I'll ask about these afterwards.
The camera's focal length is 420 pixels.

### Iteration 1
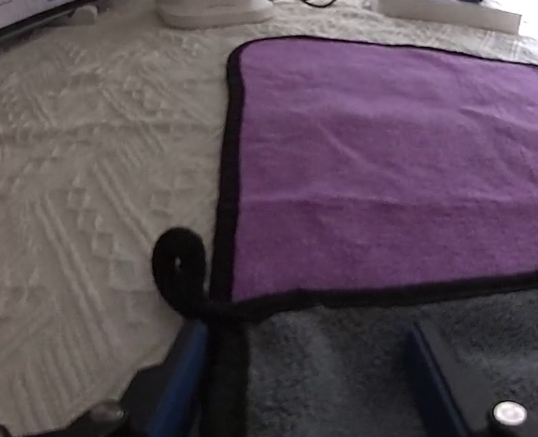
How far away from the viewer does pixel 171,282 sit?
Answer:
Approx. 13.5 cm
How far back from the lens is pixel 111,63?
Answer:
Approx. 27.6 cm

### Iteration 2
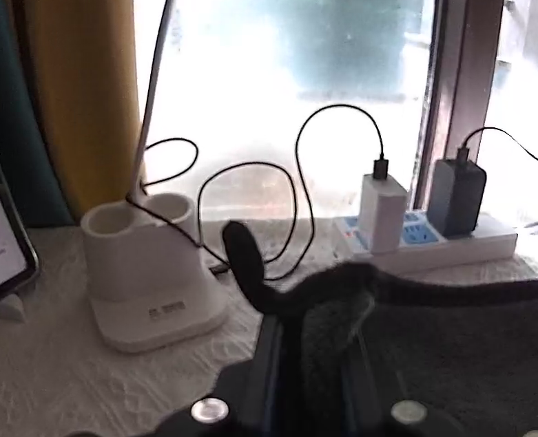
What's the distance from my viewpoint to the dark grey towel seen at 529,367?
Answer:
Approx. 13.9 cm
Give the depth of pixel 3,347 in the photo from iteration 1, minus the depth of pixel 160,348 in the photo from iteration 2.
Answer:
-16.2 cm
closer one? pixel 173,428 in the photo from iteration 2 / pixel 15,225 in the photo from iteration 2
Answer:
Pixel 173,428 in the photo from iteration 2
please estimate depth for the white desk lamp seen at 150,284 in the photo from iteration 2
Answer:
Approx. 30.9 cm
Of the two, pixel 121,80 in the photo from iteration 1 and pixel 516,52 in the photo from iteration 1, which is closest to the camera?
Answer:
Pixel 121,80 in the photo from iteration 1
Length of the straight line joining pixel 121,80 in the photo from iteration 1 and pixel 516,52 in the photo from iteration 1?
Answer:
Approx. 36.6 cm
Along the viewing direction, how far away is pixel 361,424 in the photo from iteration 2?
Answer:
Approx. 7.1 cm
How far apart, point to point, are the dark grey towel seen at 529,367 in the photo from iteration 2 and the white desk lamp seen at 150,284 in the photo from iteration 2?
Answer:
Approx. 25.8 cm
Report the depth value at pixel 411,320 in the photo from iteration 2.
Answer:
Approx. 15.1 cm
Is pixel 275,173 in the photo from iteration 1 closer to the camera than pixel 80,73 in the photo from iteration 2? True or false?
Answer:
True
